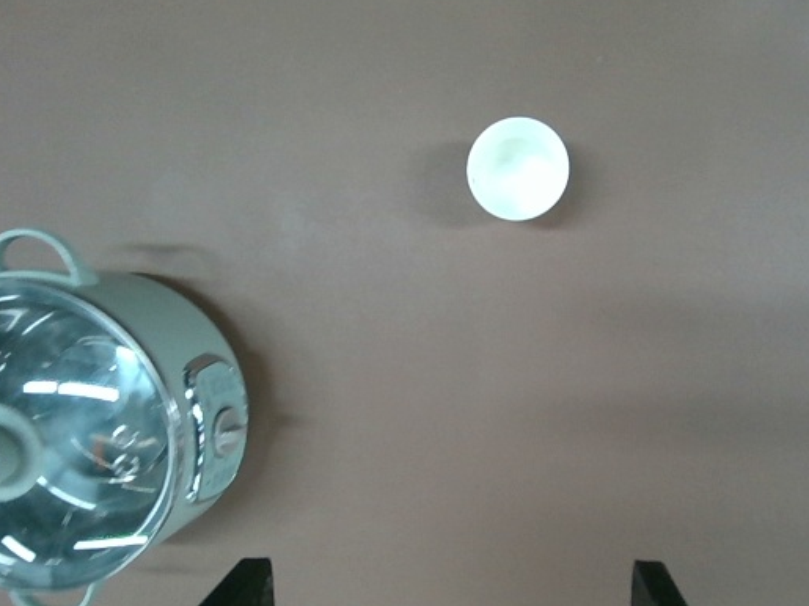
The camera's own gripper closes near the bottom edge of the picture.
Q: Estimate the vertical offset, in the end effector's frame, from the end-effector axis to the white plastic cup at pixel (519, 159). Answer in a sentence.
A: The up/down offset of the white plastic cup at pixel (519, 159) from the tool axis, in the gripper's frame, is 20.2 centimetres up.
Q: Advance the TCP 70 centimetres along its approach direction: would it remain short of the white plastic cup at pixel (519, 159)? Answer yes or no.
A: No.
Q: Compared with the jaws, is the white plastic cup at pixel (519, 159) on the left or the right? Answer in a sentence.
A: From the hand's current position, the white plastic cup at pixel (519, 159) is to the right.
